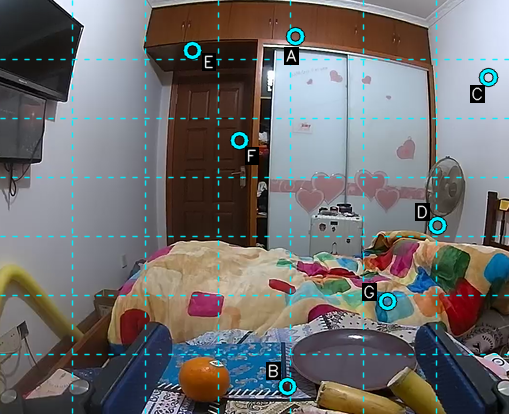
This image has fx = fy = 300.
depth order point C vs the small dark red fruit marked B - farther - Point C
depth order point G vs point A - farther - Point A
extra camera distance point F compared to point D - 0.77 metres
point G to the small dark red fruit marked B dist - 0.52 metres
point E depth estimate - 2.35 metres
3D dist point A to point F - 1.14 metres
